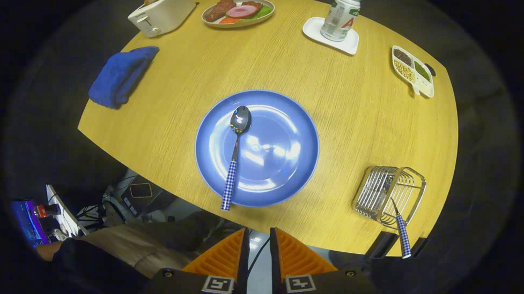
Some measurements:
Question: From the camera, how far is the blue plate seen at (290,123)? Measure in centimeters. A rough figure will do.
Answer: 29 centimeters

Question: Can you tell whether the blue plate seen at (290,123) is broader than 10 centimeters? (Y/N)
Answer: Y

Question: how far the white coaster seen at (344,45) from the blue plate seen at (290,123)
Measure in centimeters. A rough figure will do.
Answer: 28 centimeters

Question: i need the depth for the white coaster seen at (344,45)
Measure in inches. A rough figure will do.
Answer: 11 inches

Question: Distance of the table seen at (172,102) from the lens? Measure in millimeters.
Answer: 313 millimeters

